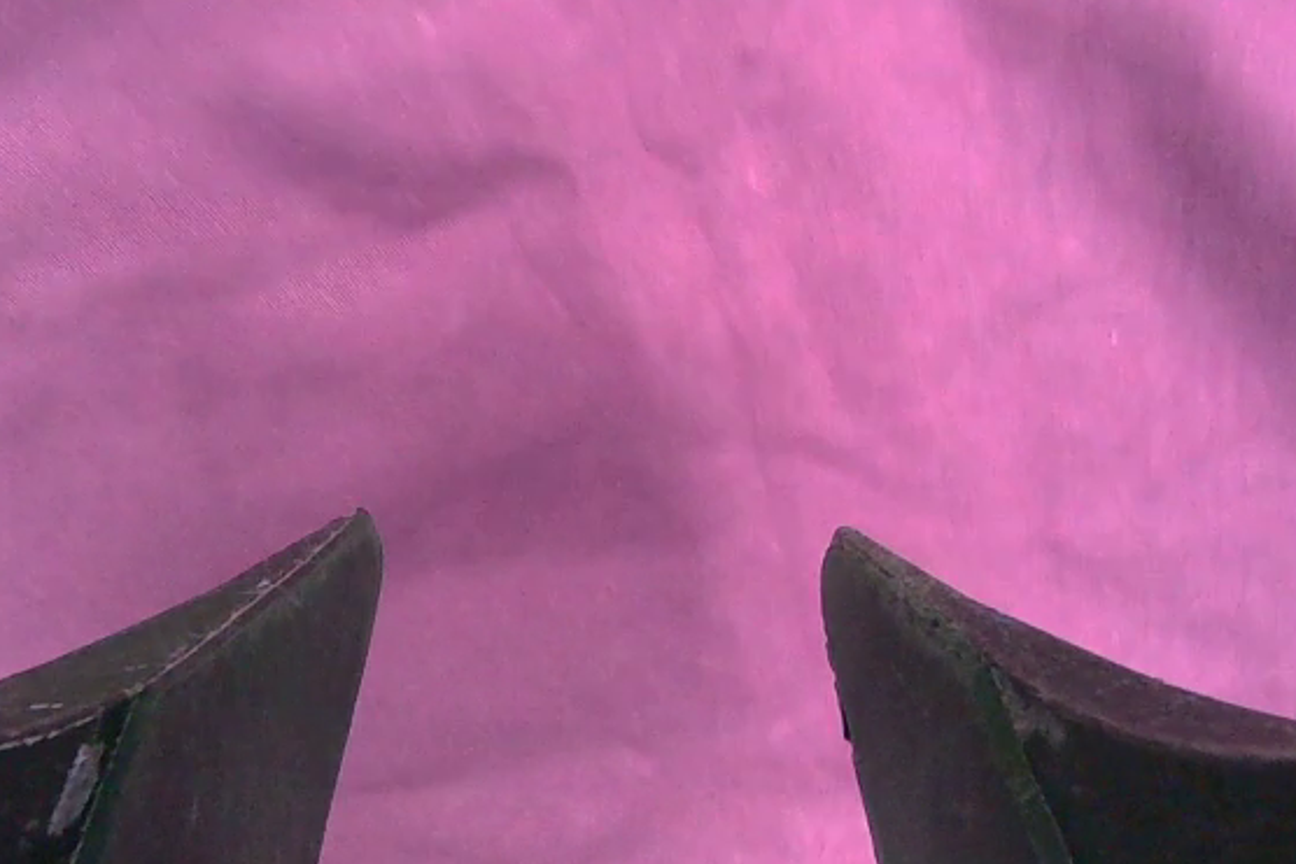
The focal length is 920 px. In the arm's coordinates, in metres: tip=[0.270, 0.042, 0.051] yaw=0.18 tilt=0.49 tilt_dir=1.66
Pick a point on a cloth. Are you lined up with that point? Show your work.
Cloth: pixel (639, 224)
Spot straight below the gripper: (589, 460)
Error right in the image: about 0.009 m
Error up in the image: about 0.046 m
Image right, in the arm's axes = (cos(yaw), sin(yaw)) = (cos(0.18), sin(0.18)) = (0.984, 0.179)
Image up, in the arm's axes = (-sin(yaw), cos(yaw)) = (-0.179, 0.984)
Move = error right * image right + error up * image up = 0.009 * (0.984, 0.179) + 0.046 * (-0.179, 0.984) = (0.001, 0.047) m
Goal = tip + move = (0.270, 0.042) + (0.001, 0.047) = (0.271, 0.089) m
Length of the move = sqrt(0.001^2 + 0.047^2) = 0.047 m
Lined up (within 0.02 m)? 0.047 >= 0.02, so no
